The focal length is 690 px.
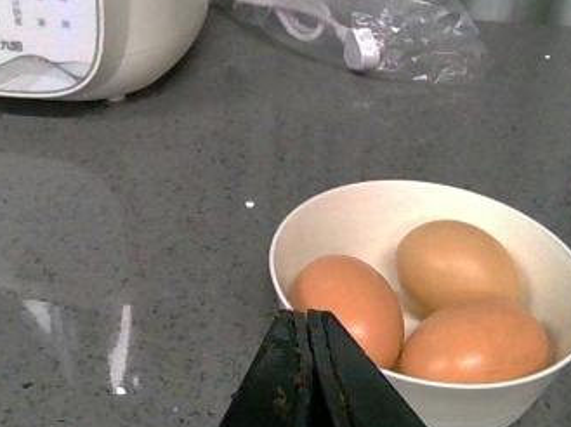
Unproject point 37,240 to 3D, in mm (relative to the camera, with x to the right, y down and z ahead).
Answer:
(-126, 14, 342)

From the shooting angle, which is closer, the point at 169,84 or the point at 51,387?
the point at 51,387

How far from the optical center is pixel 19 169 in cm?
39.7

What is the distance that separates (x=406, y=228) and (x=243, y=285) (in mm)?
79

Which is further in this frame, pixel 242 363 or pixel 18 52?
pixel 18 52

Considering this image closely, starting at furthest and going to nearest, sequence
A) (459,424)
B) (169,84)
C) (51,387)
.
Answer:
1. (169,84)
2. (51,387)
3. (459,424)

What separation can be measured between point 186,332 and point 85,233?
0.090 meters

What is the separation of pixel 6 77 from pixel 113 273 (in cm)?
17.6

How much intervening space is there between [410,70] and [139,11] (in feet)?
0.696

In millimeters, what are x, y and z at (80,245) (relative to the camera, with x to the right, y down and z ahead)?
(-103, 16, 342)

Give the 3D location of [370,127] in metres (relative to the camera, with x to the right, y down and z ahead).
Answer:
(0.055, -0.057, 0.461)

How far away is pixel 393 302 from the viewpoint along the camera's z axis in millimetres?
264

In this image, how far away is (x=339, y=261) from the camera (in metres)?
0.276

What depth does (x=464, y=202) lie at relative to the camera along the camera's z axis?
0.308 m

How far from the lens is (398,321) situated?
26.1 centimetres

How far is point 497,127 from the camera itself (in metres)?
0.473

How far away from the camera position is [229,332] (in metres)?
0.298

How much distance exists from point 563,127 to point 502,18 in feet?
0.734

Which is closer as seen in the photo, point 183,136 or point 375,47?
point 183,136

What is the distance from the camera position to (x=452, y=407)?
229 millimetres

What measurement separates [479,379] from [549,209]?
185mm

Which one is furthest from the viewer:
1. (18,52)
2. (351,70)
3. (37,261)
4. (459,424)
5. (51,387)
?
(351,70)

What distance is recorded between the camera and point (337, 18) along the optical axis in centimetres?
54.0
